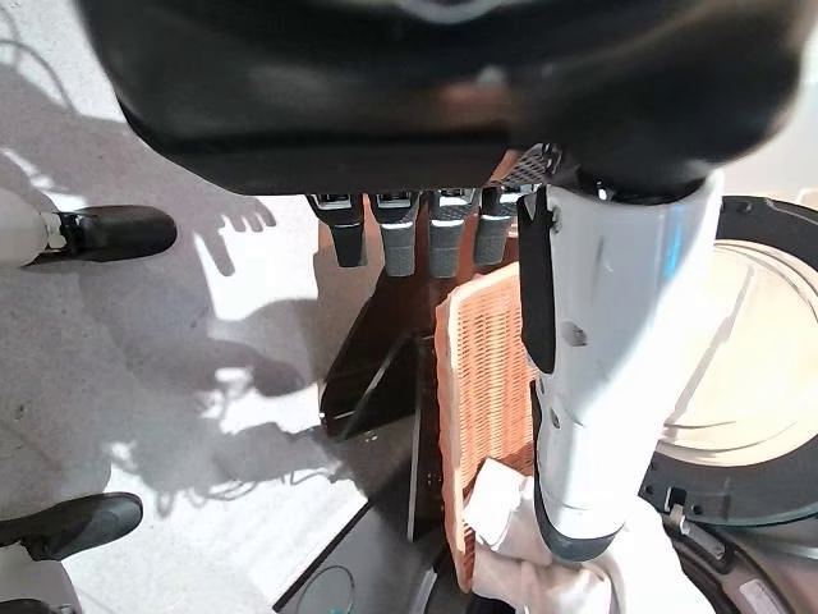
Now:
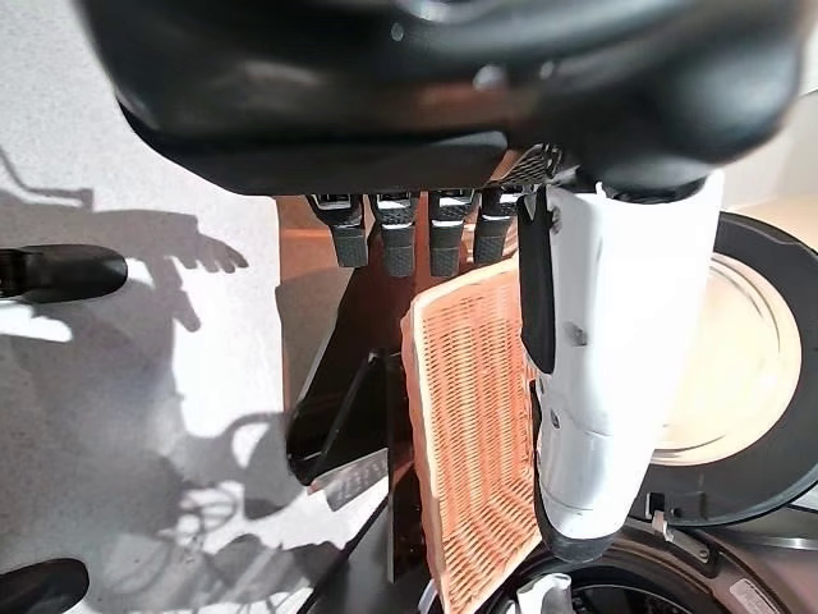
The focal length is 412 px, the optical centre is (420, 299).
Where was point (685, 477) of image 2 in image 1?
[712, 478]
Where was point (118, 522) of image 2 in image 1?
[167, 462]
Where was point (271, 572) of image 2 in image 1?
[300, 513]
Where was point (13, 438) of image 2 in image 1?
[76, 383]
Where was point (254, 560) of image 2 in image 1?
[285, 503]
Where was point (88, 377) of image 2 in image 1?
[141, 332]
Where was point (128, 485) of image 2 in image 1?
[176, 430]
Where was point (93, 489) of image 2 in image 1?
[146, 432]
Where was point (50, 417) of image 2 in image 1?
[108, 366]
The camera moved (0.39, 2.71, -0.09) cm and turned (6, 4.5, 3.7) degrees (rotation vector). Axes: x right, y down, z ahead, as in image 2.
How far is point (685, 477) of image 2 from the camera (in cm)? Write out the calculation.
Same point in image 1: (712, 478)
Lens distortion: small
With the camera's turn undone = (712, 478) rotated by (-6, -4.5, -3.7) degrees = (691, 502)
Disparity in y = 502 - 477 = 25 px
Pixels from centre = 502 - 299 = 203 px
Depth = (focal length * move down - pixels from centre * move ahead) / disparity = (412 * 2.71 - 203 * (-0.09)) / 25 = (1116.52 - (-18.27)) / 25 = 1134.79 / 25 = 45.4 cm
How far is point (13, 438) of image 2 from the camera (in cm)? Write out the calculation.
Same point in image 1: (76, 383)
Lens distortion: small
With the camera's turn undone = (76, 383) rotated by (-6, -4.5, -3.7) degrees = (13, 463)
Disparity in y = 463 - 438 = 25 px
Pixels from centre = 463 - 299 = 164 px
Depth = (focal length * move down - pixels from centre * move ahead) / disparity = (412 * 2.71 - 164 * (-0.09)) / 25 = (1116.52 - (-14.76)) / 25 = 1131.28 / 25 = 45.3 cm
